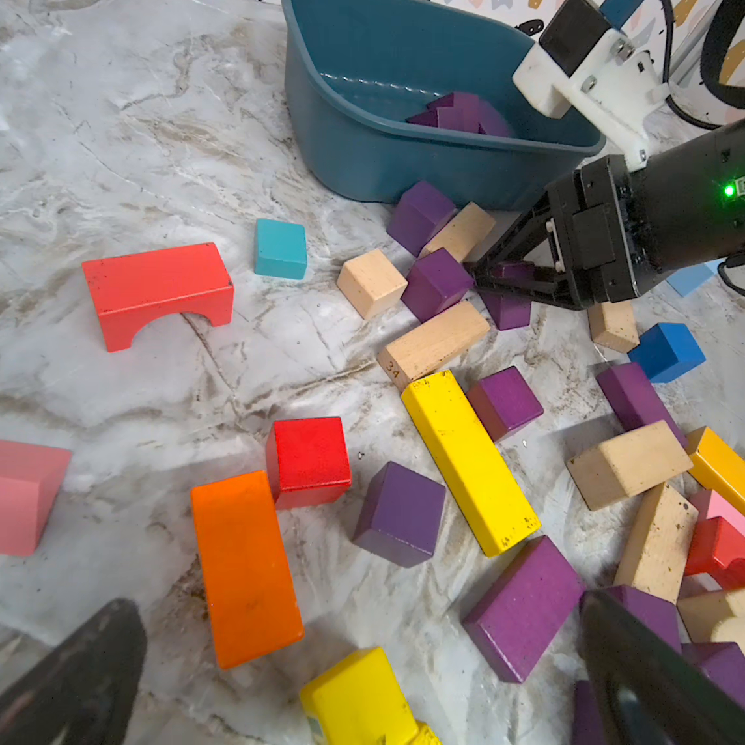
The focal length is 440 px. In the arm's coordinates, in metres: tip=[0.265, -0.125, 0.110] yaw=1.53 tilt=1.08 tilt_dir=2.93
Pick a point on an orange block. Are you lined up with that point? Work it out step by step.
Orange block: pixel (250, 594)
Where the gripper would land if lowered vertically: (303, 635)
Offset right in the picture ≈ -0.019 m
Offset up in the picture ≈ 0.011 m
Picture right, in the arm's axes = (cos(yaw), sin(yaw)) = (cos(1.53), sin(1.53)) = (0.041, 0.999)
Picture up, in the arm's axes = (-sin(yaw), cos(yaw)) = (-0.999, 0.041)
Move = offset right * picture right + offset up * picture up = -0.019 * (0.041, 0.999) + 0.011 * (-0.999, 0.041) = (-0.012, -0.019) m
Goal = tip + move = (0.265, -0.125) + (-0.012, -0.019) = (0.253, -0.144) m
Distance to move = sqrt((-0.012)^2 + (-0.019)^2) = 0.022 m
Lined up (within 0.02 m)? 0.022 >= 0.02, so no
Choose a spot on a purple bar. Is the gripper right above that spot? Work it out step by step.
Purple bar: pixel (515, 621)
Where the gripper would land if lowered vertically: (303, 635)
Offset right in the picture ≈ 0.095 m
Offset up in the picture ≈ 0.008 m
Picture right, in the arm's axes = (cos(yaw), sin(yaw)) = (cos(1.53), sin(1.53)) = (0.041, 0.999)
Picture up, in the arm's axes = (-sin(yaw), cos(yaw)) = (-0.999, 0.041)
Move = offset right * picture right + offset up * picture up = 0.095 * (0.041, 0.999) + 0.008 * (-0.999, 0.041) = (-0.004, 0.095) m
Goal = tip + move = (0.265, -0.125) + (-0.004, 0.095) = (0.261, -0.030) m
Distance to move = sqrt((-0.004)^2 + 0.095^2) = 0.095 m
Lined up (within 0.02 m)? 0.095 >= 0.02, so no
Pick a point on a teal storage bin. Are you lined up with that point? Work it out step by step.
Teal storage bin: pixel (385, 51)
Where the gripper would land if lowered vertically: (303, 635)
Offset right in the picture ≈ 0.033 m
Offset up in the picture ≈ 0.379 m
Picture right, in the arm's axes = (cos(yaw), sin(yaw)) = (cos(1.53), sin(1.53)) = (0.041, 0.999)
Picture up, in the arm's axes = (-sin(yaw), cos(yaw)) = (-0.999, 0.041)
Move = offset right * picture right + offset up * picture up = 0.033 * (0.041, 0.999) + 0.379 * (-0.999, 0.041) = (-0.377, 0.049) m
Goal = tip + move = (0.265, -0.125) + (-0.377, 0.049) = (-0.112, -0.076) m
Distance to move = sqrt((-0.377)^2 + 0.049^2) = 0.380 m
Lined up (within 0.02 m)? 0.380 >= 0.02, so no
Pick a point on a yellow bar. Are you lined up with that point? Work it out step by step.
Yellow bar: pixel (480, 480)
Where the gripper would land if lowered vertically: (303, 635)
Offset right in the picture ≈ 0.085 m
Offset up in the picture ≈ 0.065 m
Picture right, in the arm's axes = (cos(yaw), sin(yaw)) = (cos(1.53), sin(1.53)) = (0.041, 0.999)
Picture up, in the arm's axes = (-sin(yaw), cos(yaw)) = (-0.999, 0.041)
Move = offset right * picture right + offset up * picture up = 0.085 * (0.041, 0.999) + 0.065 * (-0.999, 0.041) = (-0.061, 0.088) m
Goal = tip + move = (0.265, -0.125) + (-0.061, 0.088) = (0.204, -0.037) m
Distance to move = sqrt((-0.061)^2 + 0.088^2) = 0.107 m
Lined up (within 0.02 m)? 0.107 >= 0.02, so no
